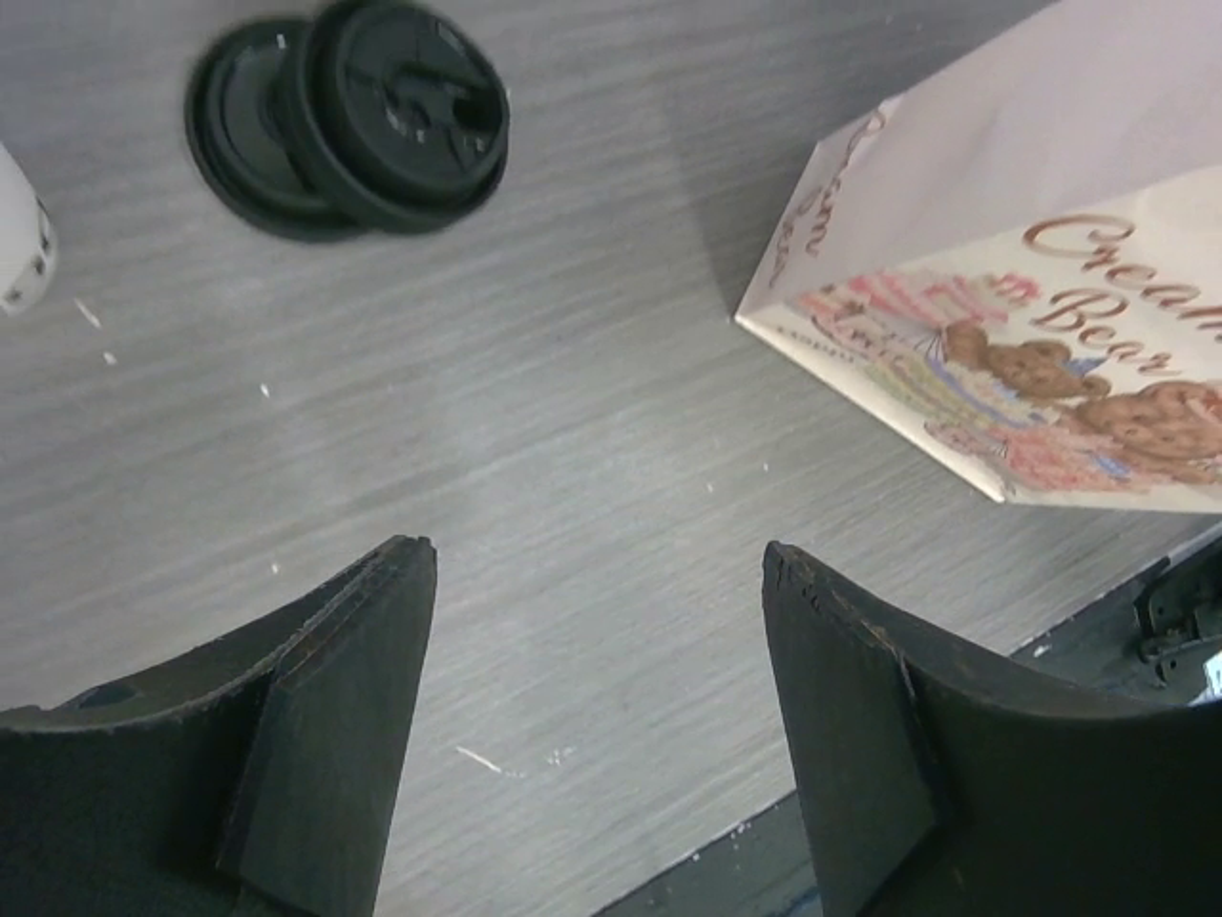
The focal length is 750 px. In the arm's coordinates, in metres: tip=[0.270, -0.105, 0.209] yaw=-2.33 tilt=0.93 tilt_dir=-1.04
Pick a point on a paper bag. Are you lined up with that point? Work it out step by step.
Paper bag: pixel (990, 266)
Where the gripper would land if it went straight down: (446, 507)
Offset right in the image ~ 0.157 m
Offset up in the image ~ 0.084 m
Image right, in the arm's axes = (cos(yaw), sin(yaw)) = (cos(-2.33), sin(-2.33)) = (-0.688, -0.725)
Image up, in the arm's axes = (-sin(yaw), cos(yaw)) = (0.725, -0.688)
Move = offset right * image right + offset up * image up = 0.157 * (-0.688, -0.725) + 0.084 * (0.725, -0.688) = (-0.047, -0.172) m
Goal = tip + move = (0.270, -0.105) + (-0.047, -0.172) = (0.223, -0.277) m
Distance to move = sqrt((-0.047)**2 + (-0.172)**2) = 0.178 m
Lined up (within 0.02 m)? 0.178 >= 0.02, so no
